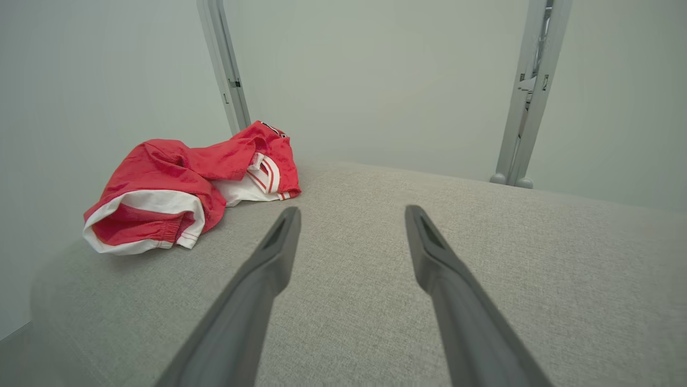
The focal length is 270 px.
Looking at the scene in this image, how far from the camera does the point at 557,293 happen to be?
23.4 cm

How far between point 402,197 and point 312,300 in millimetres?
211

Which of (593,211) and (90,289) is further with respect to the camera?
(593,211)

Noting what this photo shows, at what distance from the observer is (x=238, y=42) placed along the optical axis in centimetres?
98.0

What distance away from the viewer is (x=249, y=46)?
96.6cm

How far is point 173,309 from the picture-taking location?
0.269m

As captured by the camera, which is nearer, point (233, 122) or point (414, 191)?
point (414, 191)

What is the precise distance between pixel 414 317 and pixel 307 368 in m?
0.097

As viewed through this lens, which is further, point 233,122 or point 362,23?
point 233,122

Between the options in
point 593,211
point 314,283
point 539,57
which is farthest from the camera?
point 539,57

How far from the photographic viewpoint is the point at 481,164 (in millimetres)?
757

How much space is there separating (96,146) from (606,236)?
105.9 cm

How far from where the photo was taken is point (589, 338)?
0.197 metres

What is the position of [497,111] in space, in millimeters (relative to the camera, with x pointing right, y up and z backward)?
(398, 210, -680)

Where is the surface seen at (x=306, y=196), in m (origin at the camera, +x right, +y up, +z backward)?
(-0.059, -0.007, -0.421)

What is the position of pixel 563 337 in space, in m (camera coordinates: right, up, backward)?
(0.173, -0.114, -0.201)

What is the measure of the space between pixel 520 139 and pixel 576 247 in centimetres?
49.5

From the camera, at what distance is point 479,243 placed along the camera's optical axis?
11.71 inches

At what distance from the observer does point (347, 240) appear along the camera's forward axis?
32.1 cm

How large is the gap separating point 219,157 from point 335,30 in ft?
1.953

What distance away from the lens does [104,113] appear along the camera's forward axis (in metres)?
0.689

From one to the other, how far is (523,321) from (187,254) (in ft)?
1.205

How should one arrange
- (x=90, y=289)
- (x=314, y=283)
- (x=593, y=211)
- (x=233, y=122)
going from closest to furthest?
(x=314, y=283) < (x=90, y=289) < (x=593, y=211) < (x=233, y=122)
